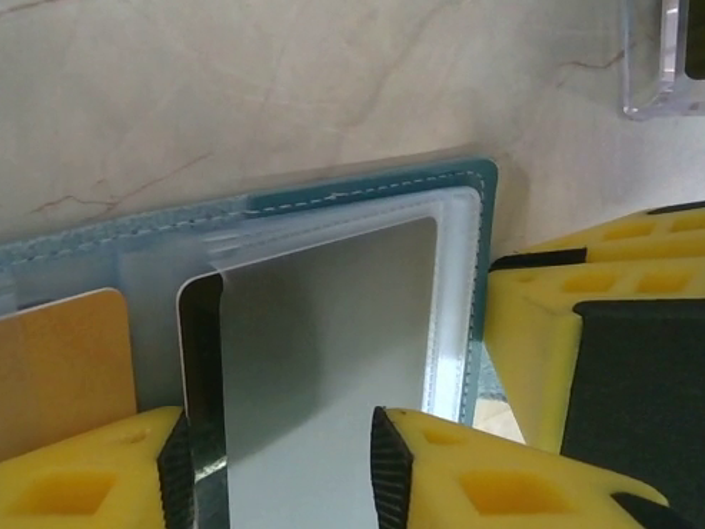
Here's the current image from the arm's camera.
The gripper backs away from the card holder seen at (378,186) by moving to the left.
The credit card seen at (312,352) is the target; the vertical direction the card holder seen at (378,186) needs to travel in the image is down.
